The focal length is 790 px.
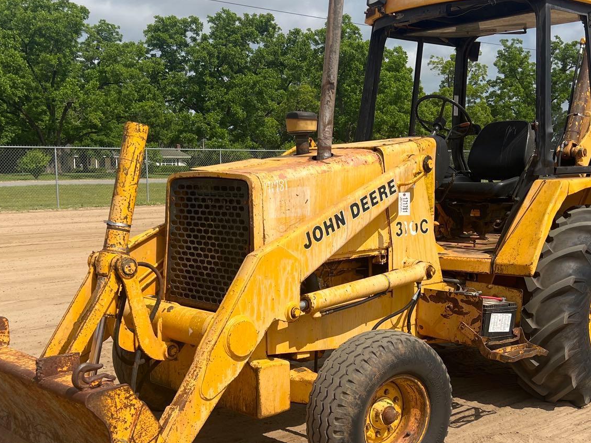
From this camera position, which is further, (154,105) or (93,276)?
(154,105)

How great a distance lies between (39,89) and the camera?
3705 cm

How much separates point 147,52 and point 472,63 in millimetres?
43695

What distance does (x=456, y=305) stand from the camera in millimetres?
5065

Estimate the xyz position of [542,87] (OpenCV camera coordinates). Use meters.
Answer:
(1.66, -0.89, 5.43)

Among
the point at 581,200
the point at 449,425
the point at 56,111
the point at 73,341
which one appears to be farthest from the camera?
the point at 56,111

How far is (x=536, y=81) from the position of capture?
5.48 m

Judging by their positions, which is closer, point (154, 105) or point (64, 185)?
point (64, 185)

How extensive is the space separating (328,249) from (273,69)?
43096 mm

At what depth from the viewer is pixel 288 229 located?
4.20m

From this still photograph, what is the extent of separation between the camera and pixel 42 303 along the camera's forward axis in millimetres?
8962

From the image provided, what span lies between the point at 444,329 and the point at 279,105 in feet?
126

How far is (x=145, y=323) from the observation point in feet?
13.2

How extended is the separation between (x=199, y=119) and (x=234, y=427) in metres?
37.1

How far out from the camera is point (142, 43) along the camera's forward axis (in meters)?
46.1

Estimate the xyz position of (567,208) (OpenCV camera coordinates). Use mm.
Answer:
(1978, -88, 5814)

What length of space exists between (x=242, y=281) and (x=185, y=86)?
4246 cm

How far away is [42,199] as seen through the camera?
23703 mm

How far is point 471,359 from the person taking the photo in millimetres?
6820

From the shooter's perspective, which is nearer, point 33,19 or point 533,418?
point 533,418

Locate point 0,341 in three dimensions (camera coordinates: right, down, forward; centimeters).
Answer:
(-147, 60, 384)

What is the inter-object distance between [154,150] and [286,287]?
26921 mm

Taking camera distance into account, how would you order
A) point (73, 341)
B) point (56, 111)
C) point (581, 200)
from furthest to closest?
point (56, 111) → point (581, 200) → point (73, 341)
